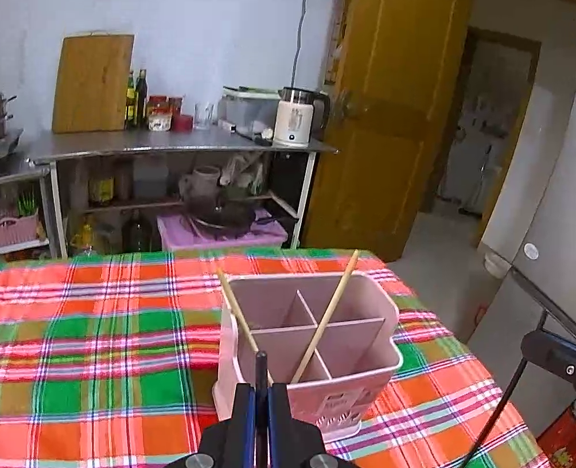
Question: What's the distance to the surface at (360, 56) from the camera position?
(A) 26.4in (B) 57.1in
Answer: B

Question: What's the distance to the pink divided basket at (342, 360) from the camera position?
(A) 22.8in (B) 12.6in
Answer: B

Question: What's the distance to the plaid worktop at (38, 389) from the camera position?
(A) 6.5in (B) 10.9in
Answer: B

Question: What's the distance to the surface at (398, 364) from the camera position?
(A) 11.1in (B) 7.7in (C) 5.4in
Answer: A

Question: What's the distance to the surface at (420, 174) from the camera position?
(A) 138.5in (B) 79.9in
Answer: B

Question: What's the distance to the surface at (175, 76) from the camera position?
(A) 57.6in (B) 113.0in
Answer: A

